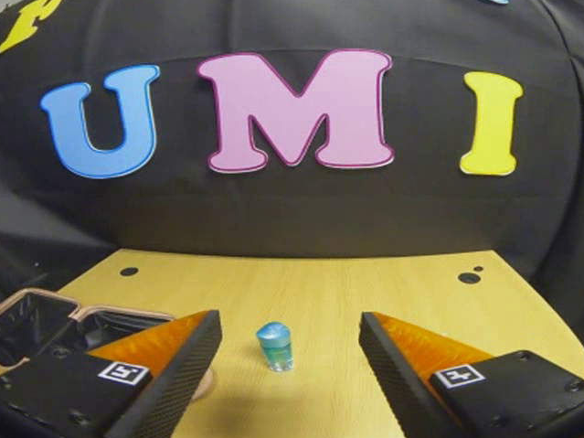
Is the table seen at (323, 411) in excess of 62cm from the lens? Nope.
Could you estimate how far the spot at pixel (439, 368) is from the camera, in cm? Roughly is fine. 8cm.
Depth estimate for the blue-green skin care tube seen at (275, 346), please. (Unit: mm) 326mm.
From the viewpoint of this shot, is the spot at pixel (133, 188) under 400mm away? Nope.
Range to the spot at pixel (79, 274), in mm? 638mm.
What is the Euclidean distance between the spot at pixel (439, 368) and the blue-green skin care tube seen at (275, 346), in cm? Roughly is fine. 29cm.
